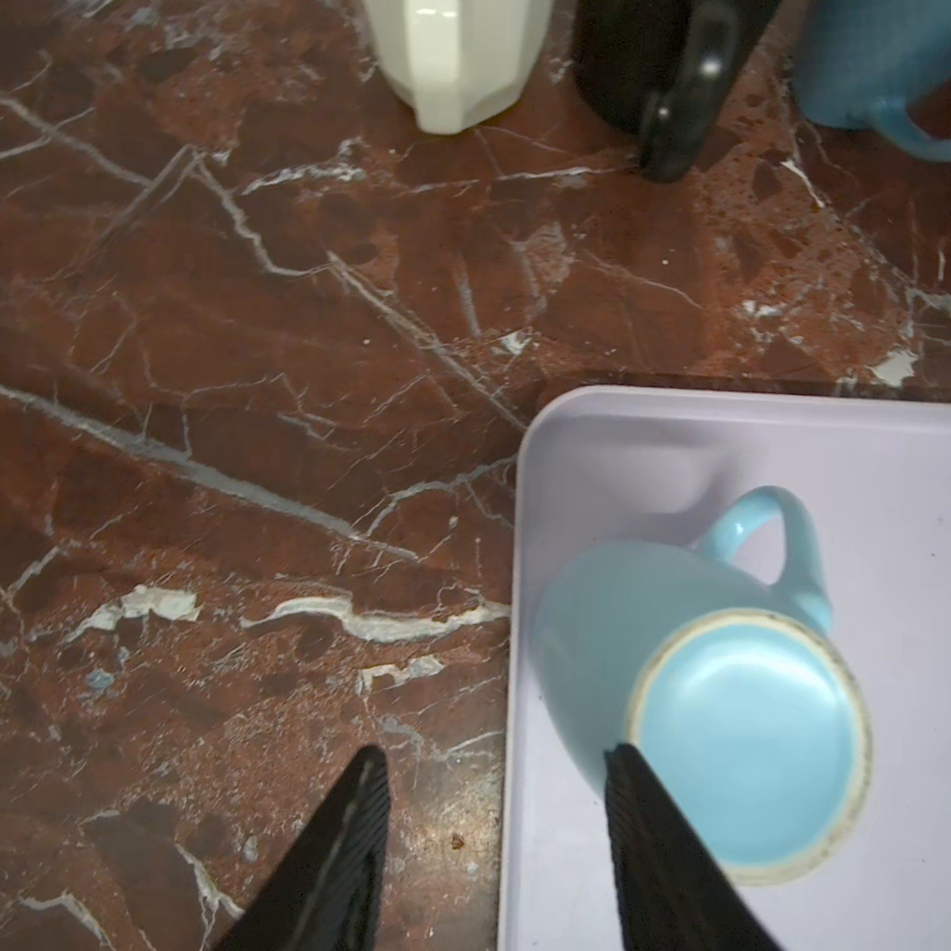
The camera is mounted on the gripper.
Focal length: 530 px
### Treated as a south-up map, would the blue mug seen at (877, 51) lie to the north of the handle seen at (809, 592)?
no

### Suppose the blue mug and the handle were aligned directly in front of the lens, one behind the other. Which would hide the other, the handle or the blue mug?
the handle

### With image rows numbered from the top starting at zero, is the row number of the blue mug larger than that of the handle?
no

